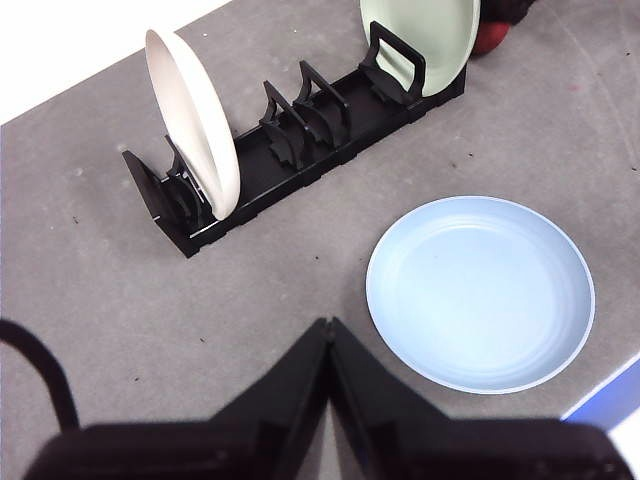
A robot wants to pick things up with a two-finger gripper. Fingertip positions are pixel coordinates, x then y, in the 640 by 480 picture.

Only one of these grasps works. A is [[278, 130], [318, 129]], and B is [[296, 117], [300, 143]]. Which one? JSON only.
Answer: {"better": "A", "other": "too_narrow"}

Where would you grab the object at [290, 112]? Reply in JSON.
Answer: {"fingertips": [[281, 133], [307, 117]]}

